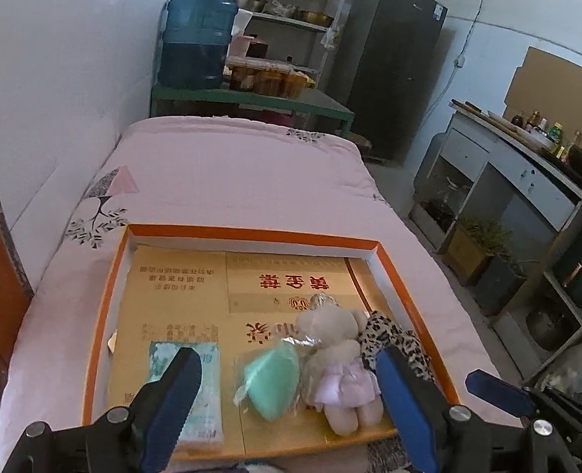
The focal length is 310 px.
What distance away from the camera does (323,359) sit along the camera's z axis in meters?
0.221

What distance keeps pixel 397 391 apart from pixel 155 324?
22.0cm

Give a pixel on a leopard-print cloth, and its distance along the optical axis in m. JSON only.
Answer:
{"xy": [395, 337], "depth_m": 0.234}

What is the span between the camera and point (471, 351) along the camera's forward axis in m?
0.310

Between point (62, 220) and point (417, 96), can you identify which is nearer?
point (62, 220)

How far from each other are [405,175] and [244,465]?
2533mm

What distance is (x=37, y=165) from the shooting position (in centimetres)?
24.9

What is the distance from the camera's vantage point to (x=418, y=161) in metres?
2.370

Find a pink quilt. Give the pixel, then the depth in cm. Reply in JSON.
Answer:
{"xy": [224, 176], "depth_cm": 49.2}

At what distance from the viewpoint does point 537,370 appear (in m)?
0.848

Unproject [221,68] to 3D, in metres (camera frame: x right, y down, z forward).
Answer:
(-0.268, -0.660, 1.056)

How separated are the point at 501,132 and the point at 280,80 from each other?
96.7cm

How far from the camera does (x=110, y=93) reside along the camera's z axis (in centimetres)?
49.2

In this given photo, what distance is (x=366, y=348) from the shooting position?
233 mm

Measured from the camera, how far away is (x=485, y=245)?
1251 mm

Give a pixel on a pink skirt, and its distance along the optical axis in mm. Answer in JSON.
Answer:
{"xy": [340, 362], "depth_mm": 220}

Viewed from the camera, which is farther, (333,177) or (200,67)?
(200,67)

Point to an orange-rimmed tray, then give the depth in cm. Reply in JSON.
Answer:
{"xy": [108, 322], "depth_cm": 21.9}

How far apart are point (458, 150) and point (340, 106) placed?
2.162 feet

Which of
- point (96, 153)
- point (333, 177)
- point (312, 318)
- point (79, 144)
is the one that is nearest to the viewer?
point (312, 318)

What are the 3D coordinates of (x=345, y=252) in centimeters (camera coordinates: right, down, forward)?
(6.7, 1.9, 37.7)

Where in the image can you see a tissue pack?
[204,387]
